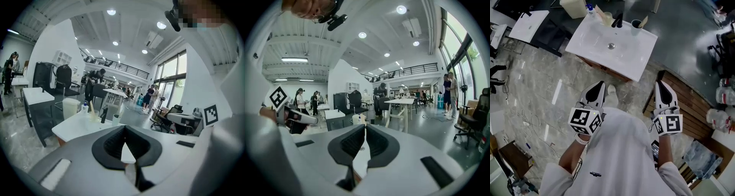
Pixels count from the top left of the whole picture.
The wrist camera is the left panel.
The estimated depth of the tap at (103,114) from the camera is 0.51 meters.
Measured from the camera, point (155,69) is 4.79 meters away.
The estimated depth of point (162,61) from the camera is 4.02 meters.
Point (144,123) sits 1.82 meters from the camera.
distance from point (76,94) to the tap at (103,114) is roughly 1.26 meters
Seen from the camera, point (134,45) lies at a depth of 4.45 meters.
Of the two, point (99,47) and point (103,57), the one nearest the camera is point (99,47).
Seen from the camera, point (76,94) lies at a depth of 1.23 meters.
